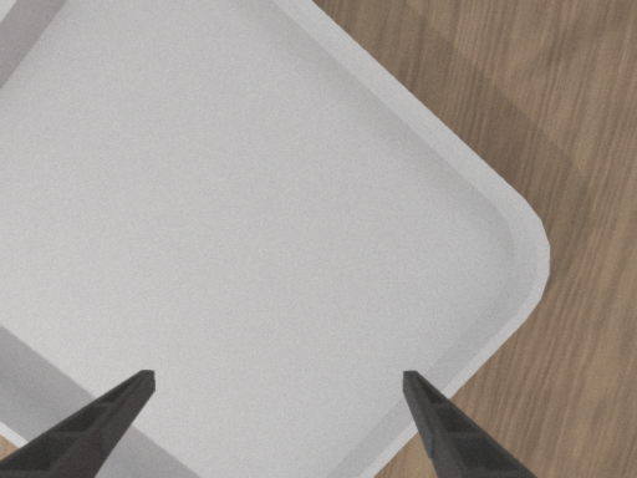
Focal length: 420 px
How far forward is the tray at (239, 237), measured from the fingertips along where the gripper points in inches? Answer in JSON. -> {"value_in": 5.1}
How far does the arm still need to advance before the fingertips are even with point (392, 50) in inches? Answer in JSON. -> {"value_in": 5.3}
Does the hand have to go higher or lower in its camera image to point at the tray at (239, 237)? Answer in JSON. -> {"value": "up"}
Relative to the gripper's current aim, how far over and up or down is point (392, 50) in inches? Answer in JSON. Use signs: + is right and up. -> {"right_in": 2.1, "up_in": 4.9}
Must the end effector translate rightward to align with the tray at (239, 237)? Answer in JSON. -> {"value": false}
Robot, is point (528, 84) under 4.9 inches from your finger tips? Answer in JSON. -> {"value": false}
